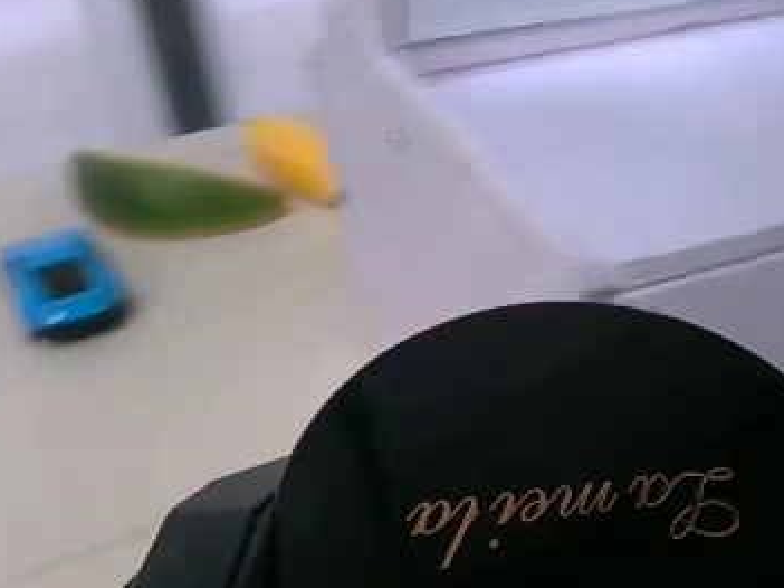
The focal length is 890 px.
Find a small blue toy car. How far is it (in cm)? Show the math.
Pixel: (65, 289)
Edge pixels: (17, 301), (114, 268)
Size in the image = √((114 - 17)² + (301 - 268)²) = 102 px
Physical size ≈ 4.3 cm
Distance = focal length × physical size / size in the image = 890 × 4.3 / 102 = 37.5 cm
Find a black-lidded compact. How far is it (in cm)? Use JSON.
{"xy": [577, 582], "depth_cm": 6.9}
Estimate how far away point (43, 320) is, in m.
0.37
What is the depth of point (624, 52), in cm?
27.4
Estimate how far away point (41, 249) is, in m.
0.41
